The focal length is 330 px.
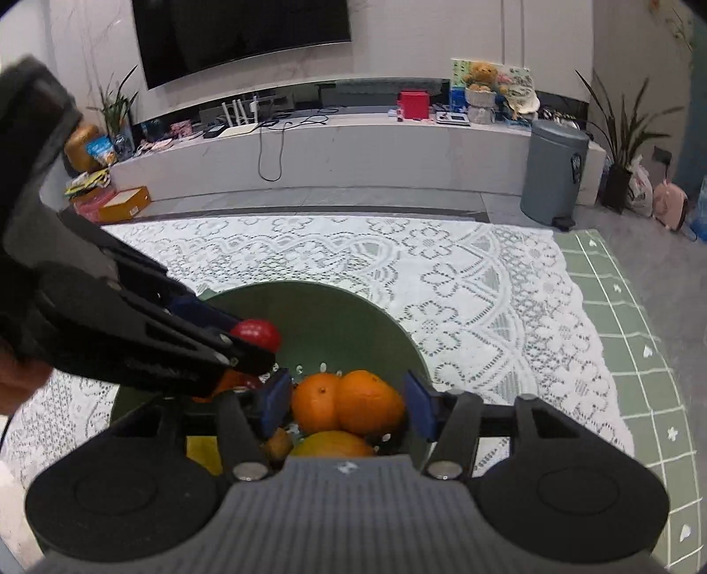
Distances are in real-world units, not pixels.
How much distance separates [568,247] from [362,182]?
122.3 centimetres

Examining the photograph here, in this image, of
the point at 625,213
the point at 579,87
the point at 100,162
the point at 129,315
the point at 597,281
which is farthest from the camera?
the point at 100,162

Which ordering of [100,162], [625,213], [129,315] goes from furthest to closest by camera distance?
[100,162]
[625,213]
[129,315]

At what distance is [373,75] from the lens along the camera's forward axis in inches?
52.78

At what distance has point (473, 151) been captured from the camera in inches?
49.98

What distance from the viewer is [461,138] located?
1244 millimetres

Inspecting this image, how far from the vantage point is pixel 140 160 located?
1568mm

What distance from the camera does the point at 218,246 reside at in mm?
447

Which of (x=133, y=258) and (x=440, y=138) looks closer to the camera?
(x=133, y=258)

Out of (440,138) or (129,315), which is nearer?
(129,315)

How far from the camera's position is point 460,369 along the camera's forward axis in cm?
26.4

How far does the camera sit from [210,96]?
1.508m

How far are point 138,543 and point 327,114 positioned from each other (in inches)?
68.91

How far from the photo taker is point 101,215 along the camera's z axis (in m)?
1.619

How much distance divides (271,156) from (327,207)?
1.350 ft

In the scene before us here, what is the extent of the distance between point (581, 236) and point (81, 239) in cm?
55.6

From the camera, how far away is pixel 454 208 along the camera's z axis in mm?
1305

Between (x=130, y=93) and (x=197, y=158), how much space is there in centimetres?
85.6

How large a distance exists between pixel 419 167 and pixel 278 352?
1.325 meters

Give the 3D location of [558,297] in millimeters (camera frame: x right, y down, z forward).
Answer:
(231, 0, 312)

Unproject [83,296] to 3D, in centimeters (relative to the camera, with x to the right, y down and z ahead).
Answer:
(-9.7, 0.0, 9.2)

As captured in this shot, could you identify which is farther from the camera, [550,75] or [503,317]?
[550,75]

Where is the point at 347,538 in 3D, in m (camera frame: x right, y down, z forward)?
(0.000, 0.035, 0.039)
